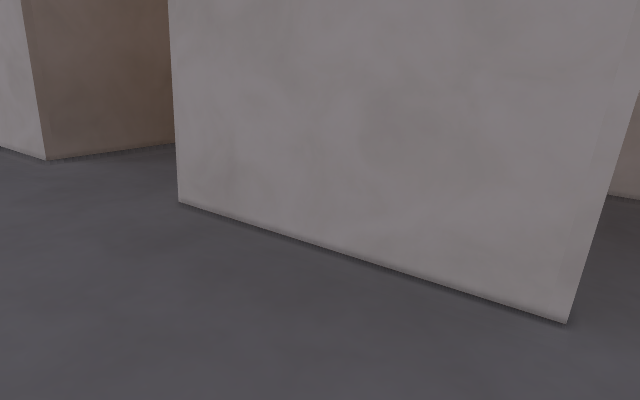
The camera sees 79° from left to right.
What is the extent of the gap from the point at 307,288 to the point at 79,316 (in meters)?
0.688

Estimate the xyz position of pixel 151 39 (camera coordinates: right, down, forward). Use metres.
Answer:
(-1.381, -1.316, 3.163)

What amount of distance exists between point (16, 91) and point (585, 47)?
3271 mm

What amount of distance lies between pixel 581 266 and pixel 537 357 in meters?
0.313

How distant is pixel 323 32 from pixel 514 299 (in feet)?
3.756

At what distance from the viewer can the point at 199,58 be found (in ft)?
5.744

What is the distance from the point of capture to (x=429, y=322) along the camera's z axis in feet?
3.918

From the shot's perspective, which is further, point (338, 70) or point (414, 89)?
point (338, 70)

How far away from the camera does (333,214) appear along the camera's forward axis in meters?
1.578

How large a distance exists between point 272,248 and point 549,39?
3.903 ft

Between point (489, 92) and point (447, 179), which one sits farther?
point (447, 179)

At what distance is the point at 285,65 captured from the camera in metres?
1.527

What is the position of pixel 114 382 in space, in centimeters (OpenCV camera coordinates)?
(-47.7, 42.3, 89.5)

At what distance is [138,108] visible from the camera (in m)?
3.195

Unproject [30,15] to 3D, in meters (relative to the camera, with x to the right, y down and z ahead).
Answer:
(-1.824, -1.162, 2.430)

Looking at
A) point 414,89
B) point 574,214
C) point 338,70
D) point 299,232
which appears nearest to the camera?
point 574,214

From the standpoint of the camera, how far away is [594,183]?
3.593ft

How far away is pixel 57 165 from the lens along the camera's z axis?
102.81 inches

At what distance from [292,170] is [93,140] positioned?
209.4 centimetres

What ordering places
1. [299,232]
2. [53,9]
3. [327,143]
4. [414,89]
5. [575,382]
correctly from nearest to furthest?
[575,382]
[414,89]
[327,143]
[299,232]
[53,9]

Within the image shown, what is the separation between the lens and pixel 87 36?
2.742 metres

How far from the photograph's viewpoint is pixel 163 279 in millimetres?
1331

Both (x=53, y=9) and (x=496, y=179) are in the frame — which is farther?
(x=53, y=9)
